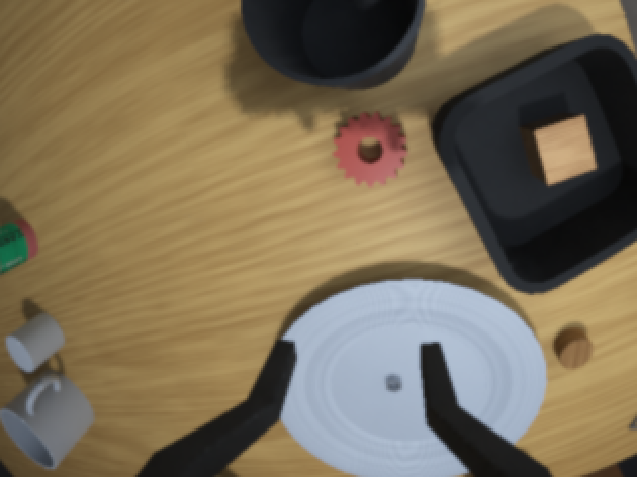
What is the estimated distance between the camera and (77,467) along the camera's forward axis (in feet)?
1.73

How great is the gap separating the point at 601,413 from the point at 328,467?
0.923 feet

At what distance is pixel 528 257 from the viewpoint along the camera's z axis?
0.25 m

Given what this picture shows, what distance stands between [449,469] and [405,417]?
0.257ft

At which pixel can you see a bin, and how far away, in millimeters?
[575, 207], 252 millimeters

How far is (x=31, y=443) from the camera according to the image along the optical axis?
40.2 cm

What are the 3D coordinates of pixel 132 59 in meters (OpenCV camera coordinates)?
(-0.154, -0.136, 0.284)

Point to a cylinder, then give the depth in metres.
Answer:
[573,348], 0.271 metres

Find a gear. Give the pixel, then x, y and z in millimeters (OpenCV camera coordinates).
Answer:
(362, 166), at (28, -45, 253)

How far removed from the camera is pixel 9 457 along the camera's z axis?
24.40 inches

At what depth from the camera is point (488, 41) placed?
230 mm

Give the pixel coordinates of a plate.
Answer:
(383, 346)

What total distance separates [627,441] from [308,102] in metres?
0.47

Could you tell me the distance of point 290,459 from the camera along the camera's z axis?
1.294 feet

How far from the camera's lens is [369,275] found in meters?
0.30

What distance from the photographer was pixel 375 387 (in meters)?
0.33

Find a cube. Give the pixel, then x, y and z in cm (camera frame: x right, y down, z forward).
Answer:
(559, 146), at (14.3, -5.3, 21.0)

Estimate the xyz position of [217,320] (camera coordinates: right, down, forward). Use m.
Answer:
(-0.088, 0.072, 0.346)
